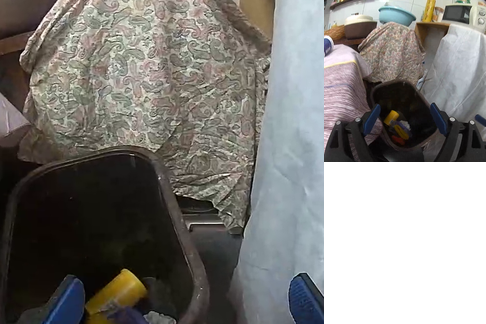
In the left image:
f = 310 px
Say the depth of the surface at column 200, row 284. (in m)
In camera coordinates, the surface at column 200, row 284 has a depth of 0.244 metres.

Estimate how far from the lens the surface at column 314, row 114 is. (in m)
In this image, the depth of the surface at column 314, row 114 is roughly 0.252 metres.

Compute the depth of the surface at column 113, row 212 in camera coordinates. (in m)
The image puts the surface at column 113, row 212 at a depth of 0.481 metres.

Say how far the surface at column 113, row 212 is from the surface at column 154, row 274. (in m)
Measured point to point, the surface at column 113, row 212 and the surface at column 154, row 274 are 0.184 metres apart.

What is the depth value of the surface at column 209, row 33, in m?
The distance from the camera to the surface at column 209, row 33 is 0.585 metres.

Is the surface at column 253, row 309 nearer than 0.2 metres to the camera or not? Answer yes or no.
no

